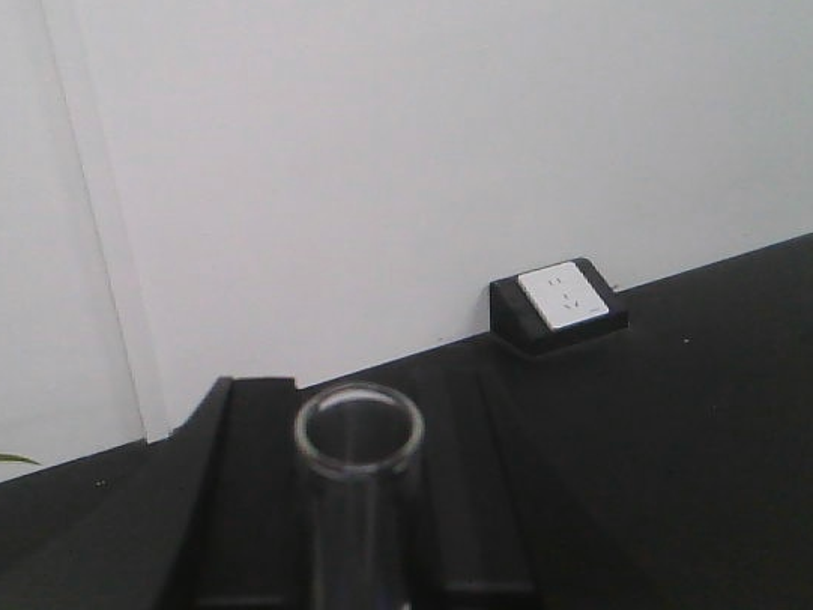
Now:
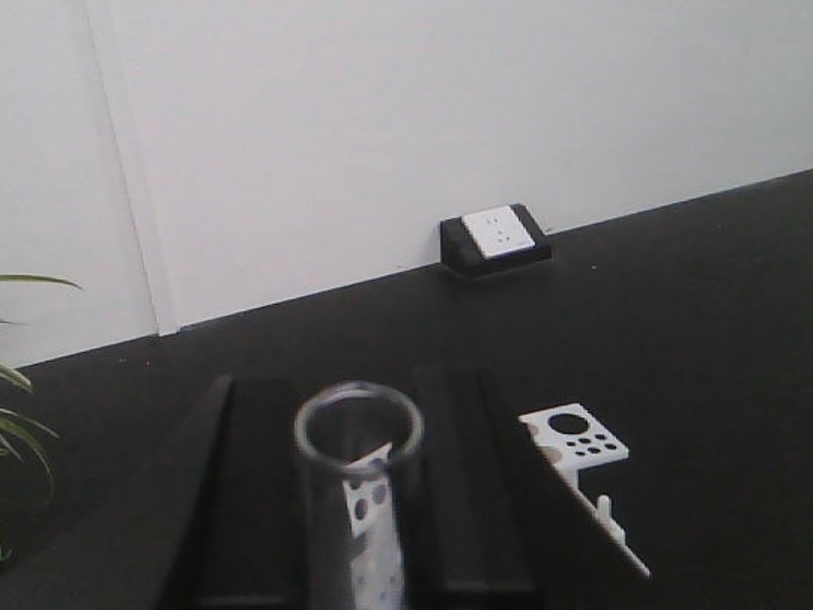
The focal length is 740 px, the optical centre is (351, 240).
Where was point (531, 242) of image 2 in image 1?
[604, 308]
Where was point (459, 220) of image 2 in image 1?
[514, 280]
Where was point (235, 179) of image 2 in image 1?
[243, 242]
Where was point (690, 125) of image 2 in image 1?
[773, 159]
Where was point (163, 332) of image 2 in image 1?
[151, 438]
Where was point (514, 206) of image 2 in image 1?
[578, 261]
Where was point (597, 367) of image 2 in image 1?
[738, 499]
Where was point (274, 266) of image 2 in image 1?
[291, 347]
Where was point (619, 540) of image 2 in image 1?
out of view
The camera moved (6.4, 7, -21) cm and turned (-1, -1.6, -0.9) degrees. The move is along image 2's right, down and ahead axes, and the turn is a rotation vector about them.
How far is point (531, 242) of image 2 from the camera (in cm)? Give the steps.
Match in image 1: (604, 308)
Lens distortion: small
Without the rotation = (604, 308) rotated by (1, 1.6, 0.9) degrees = (626, 300)
Shift in x = 626 - 531 = 95 px
Pixels from centre = 626 - 351 = 275 px
Depth = (focal length * move right - pixels from centre * move ahead) / shift = (740 * 6.4 - 275 * (-21)) / 95 = (4736 - (-5775)) / 95 = 10511 / 95 = 110.6 cm
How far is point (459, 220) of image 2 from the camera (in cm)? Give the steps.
Match in image 1: (514, 280)
Lens distortion: small
Without the rotation = (514, 280) rotated by (1, 1.6, 0.9) degrees = (535, 270)
Shift in x = 535 - 459 = 76 px
Pixels from centre = 535 - 351 = 184 px
Depth = (focal length * move right - pixels from centre * move ahead) / shift = (740 * 6.4 - 184 * (-21)) / 76 = (4736 - (-3864)) / 76 = 8600 / 76 = 113.2 cm
